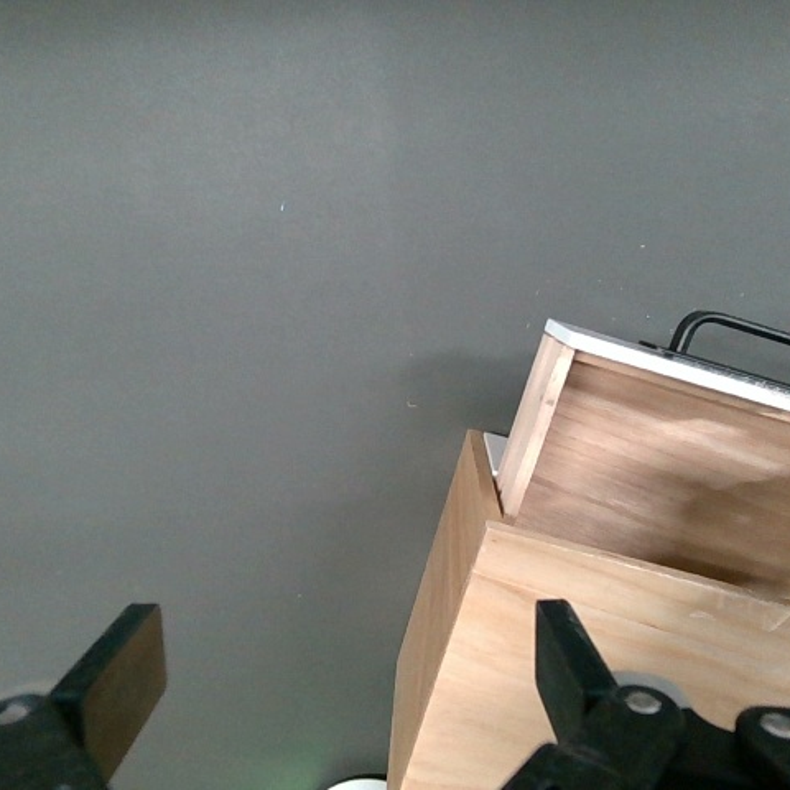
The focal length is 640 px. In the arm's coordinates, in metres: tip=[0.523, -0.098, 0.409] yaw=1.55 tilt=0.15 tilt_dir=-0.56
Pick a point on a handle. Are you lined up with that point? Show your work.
Handle: at (703, 316)
Where the gripper would land: (416, 371)
Gap right in the image: about 0.186 m
Gap up in the image: about 0.059 m
Image right, in the arm's axes = (cos(yaw), sin(yaw)) = (cos(1.55), sin(1.55)) = (0.021, 1.000)
Image up, in the arm's axes = (-sin(yaw), cos(yaw)) = (-1.000, 0.021)
Move = gap right * image right + gap up * image up = 0.186 * (0.021, 1.000) + 0.059 * (-1.000, 0.021) = (-0.055, 0.187) m
New position = tip + move = (0.523, -0.098) + (-0.055, 0.187) = (0.468, 0.089) m
Distance to move = sqrt((-0.055)^2 + 0.187^2) = 0.195 m
Lined up (within 0.02 m)? 0.195 >= 0.02, so no
